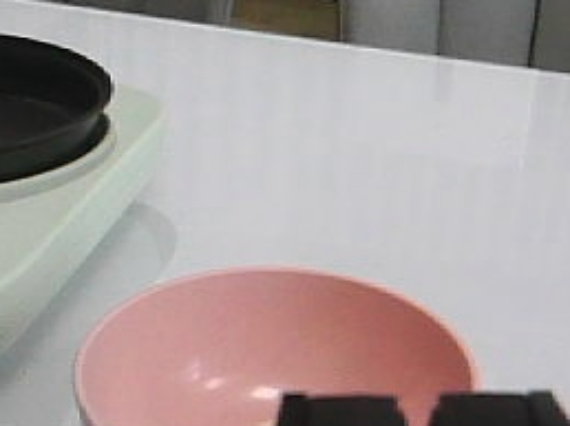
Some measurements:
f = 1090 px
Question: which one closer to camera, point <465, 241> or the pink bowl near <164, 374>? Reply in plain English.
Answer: The pink bowl near <164, 374> is the nearer one.

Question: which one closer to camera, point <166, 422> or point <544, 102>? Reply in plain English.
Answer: Point <166, 422> is the nearer one.

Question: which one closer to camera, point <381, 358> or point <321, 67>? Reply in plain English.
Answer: Point <381, 358> is the nearer one.

